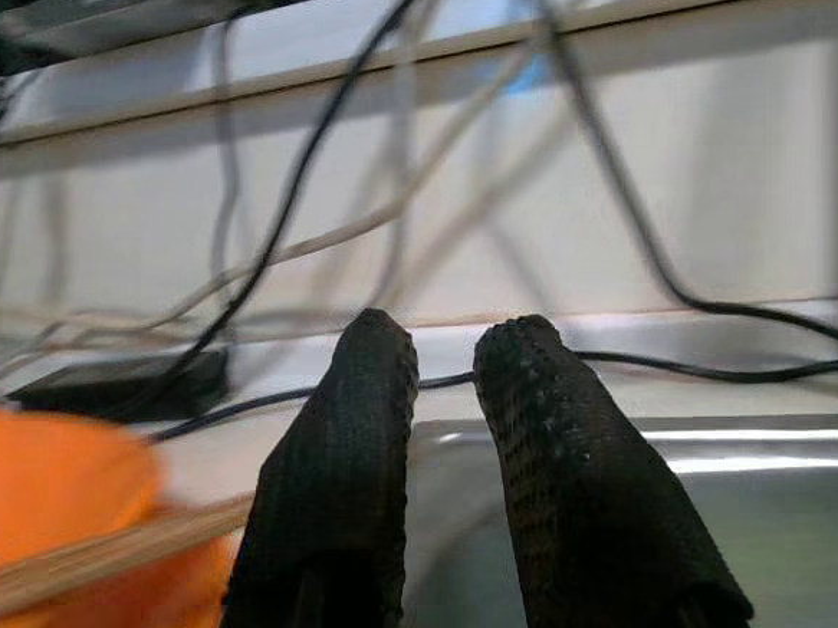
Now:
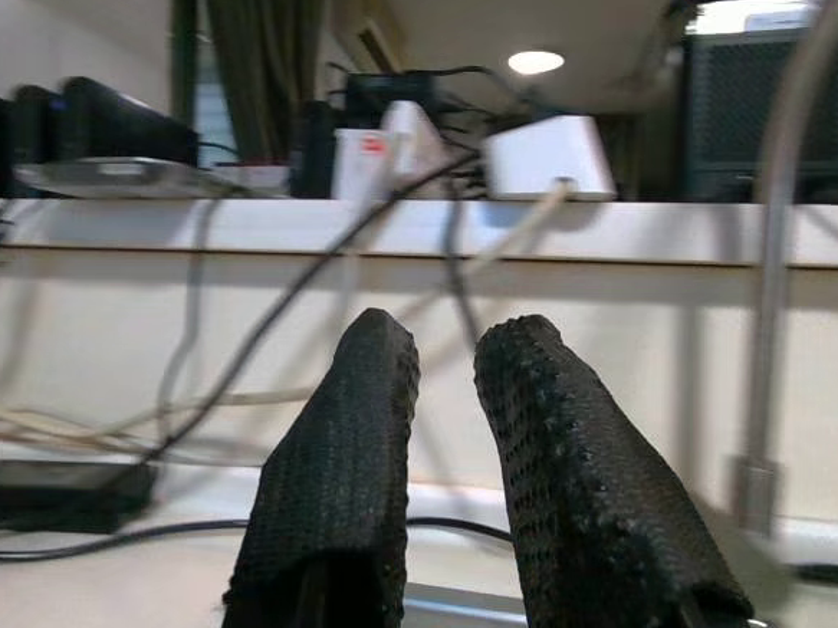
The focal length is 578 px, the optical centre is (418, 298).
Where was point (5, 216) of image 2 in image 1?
[2, 92]
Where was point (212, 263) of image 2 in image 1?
[241, 110]
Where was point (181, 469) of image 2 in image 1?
[250, 347]
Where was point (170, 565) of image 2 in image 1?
[257, 437]
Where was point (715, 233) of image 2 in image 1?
out of view
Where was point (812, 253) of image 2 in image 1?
out of view
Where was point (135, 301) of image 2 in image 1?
[166, 171]
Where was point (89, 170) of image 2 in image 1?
[75, 2]
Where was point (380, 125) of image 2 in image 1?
out of view
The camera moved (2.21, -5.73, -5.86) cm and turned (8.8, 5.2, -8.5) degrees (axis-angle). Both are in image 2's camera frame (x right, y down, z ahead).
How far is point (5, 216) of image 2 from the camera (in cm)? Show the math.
Same point in image 1: (2, 92)
Lens distortion: small
With the camera's turn undone = (2, 92) rotated by (-8.8, -5.2, 8.5) degrees = (-28, 114)
Shift in y = 114 − 216 = -102 px
Pixels from centre = 114 − 298 = -184 px
Depth = (focal length × move down − pixels from centre × move ahead) ÷ shift = (578 × (-5.73) − (-184) × (-5.86)) ÷ (-102) = (-3311.94 − 1078.24) ÷ (-102) = -4390.18 ÷ (-102) = 43.0 cm
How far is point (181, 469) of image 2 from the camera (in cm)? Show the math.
Same point in image 1: (250, 347)
Lens distortion: small
With the camera's turn undone = (250, 347) rotated by (-8.8, -5.2, 8.5) degrees = (174, 410)
Shift in y = 410 − 469 = -59 px
Pixels from centre = 410 − 298 = 112 px
Depth = (focal length × move down − pixels from centre × move ahead) ÷ shift = (578 × (-5.73) − 112 × (-5.86)) ÷ (-59) = (-3311.94 − (-656.32)) ÷ (-59) = -2655.62 ÷ (-59) = 45.0 cm
